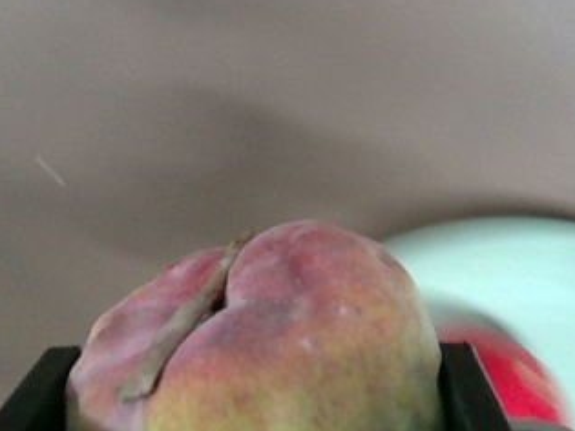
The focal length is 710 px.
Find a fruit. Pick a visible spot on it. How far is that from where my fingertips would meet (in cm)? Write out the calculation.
Where the fingertips would meet: at (261, 369), depth: about 16.4 cm
Fruit: at (256, 402), depth: about 12.3 cm
Forward = object depth - fingertip depth = 12.3 - 16.4 = -4.1 cm
Right of the fingertips: about 0.2 cm
Down from the fingertips: about -0.9 cm
Straight-line distance = sqrt(forward^2 + right^2 + down^2) = sqrt((-4.1)^2 + 0.2^2 + (-0.9)^2) = 4.2 cm
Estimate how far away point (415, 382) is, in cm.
13.5
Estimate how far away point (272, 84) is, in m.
0.284
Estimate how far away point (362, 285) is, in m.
0.141
